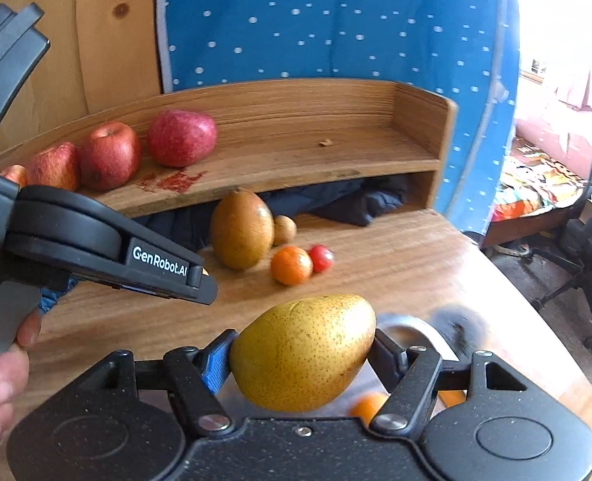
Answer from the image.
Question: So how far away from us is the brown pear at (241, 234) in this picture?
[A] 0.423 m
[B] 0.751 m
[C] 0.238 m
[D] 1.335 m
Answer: [C]

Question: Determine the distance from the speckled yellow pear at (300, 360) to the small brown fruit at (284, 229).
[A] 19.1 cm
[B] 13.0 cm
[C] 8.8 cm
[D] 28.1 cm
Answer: [A]

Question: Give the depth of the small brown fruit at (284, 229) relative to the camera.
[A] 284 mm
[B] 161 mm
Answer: [A]

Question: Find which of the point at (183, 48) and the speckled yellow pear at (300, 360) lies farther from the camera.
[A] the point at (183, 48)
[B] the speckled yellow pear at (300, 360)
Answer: [A]

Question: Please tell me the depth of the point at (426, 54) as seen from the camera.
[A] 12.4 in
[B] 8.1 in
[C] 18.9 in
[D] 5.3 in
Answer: [A]

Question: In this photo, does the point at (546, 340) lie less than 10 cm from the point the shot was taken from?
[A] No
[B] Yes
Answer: [A]

